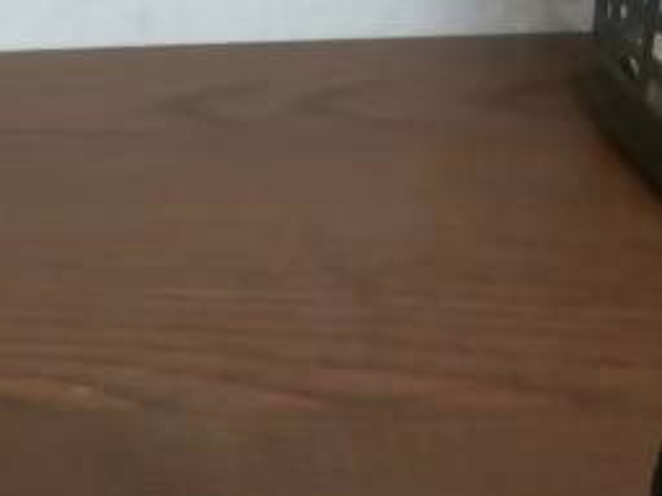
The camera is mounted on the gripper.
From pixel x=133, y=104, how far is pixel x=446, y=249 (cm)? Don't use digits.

Twenty-three centimetres

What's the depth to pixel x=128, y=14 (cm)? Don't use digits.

Fifty-eight centimetres

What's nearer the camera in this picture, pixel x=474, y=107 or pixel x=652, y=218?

Pixel x=652, y=218

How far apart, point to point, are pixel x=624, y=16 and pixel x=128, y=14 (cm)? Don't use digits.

Thirty-two centimetres

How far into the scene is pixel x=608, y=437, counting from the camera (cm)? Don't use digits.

Thirty-three centimetres

